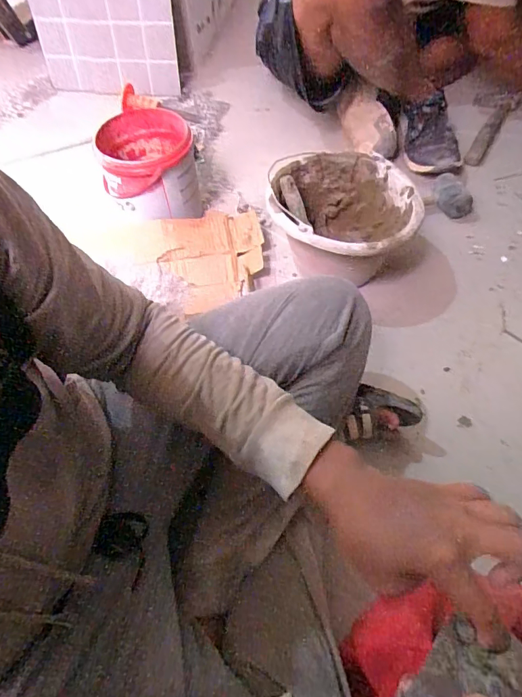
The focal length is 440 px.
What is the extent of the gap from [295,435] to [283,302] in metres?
0.210

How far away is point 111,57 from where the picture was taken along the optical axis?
1.126 meters

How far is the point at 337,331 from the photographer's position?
19.97 inches

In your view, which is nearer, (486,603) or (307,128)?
(486,603)

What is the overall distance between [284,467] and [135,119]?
2.524 ft

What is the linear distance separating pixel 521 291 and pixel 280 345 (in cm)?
58.1

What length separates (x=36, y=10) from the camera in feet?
3.663

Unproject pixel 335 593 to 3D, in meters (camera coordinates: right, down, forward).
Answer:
(0.084, 0.279, 0.501)

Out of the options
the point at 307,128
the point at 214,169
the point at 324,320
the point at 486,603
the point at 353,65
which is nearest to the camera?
the point at 486,603

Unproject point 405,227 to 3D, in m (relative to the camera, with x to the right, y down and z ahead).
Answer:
(0.240, -0.202, 0.730)

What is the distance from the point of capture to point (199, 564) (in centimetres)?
47.1

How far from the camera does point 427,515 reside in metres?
0.324

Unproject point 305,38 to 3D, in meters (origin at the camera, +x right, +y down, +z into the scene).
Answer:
(0.095, -0.656, 0.931)

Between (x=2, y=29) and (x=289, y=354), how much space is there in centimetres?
147.8

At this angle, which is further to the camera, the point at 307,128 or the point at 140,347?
the point at 307,128

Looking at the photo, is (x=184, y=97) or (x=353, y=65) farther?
(x=184, y=97)

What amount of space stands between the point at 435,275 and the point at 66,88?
3.665 feet

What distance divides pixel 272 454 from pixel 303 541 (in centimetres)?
20.7

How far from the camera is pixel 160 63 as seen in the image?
3.624 feet

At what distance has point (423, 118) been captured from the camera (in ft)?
3.307

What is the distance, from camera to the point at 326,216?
87.9 centimetres

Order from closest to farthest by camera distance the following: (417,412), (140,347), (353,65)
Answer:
1. (140,347)
2. (417,412)
3. (353,65)

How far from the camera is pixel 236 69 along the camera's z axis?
123.0 cm
